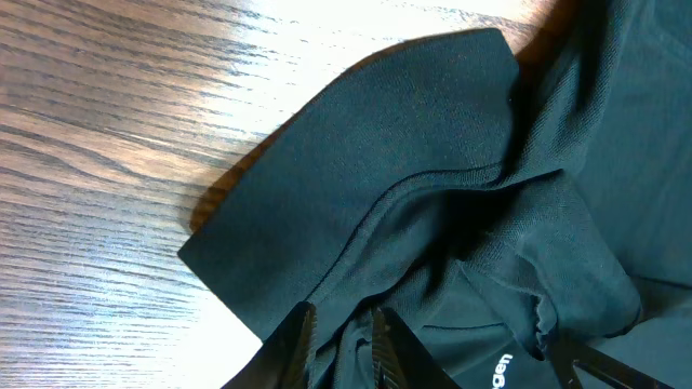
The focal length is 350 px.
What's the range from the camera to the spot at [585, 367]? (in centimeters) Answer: 20.4 cm.
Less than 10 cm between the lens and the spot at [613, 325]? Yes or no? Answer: No.
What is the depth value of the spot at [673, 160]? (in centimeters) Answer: 22.5 cm.
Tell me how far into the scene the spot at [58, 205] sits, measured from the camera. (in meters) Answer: 0.129 m.
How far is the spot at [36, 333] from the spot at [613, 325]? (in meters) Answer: 0.306 m.
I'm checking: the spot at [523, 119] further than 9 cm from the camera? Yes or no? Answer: Yes.
